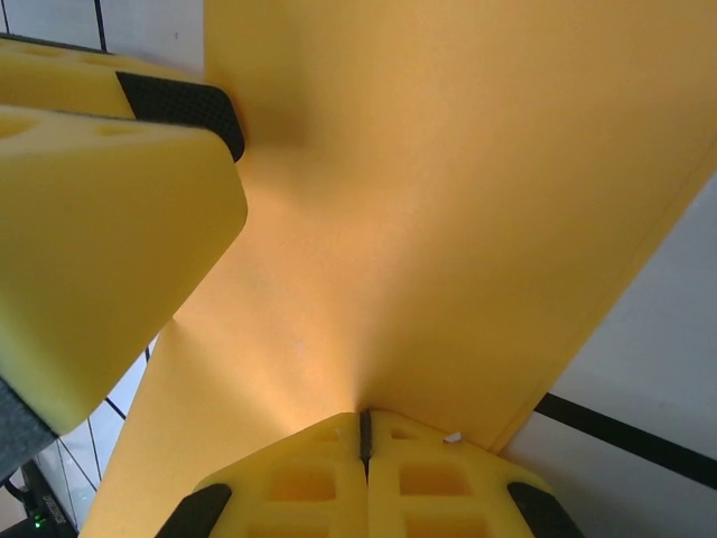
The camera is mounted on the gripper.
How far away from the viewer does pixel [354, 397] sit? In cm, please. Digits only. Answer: 9
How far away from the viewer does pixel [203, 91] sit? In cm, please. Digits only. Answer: 9
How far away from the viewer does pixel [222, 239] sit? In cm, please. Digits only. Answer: 7
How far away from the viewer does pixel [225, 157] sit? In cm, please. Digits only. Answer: 6
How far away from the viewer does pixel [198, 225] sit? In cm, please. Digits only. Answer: 6
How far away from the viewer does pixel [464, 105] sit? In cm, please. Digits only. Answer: 6
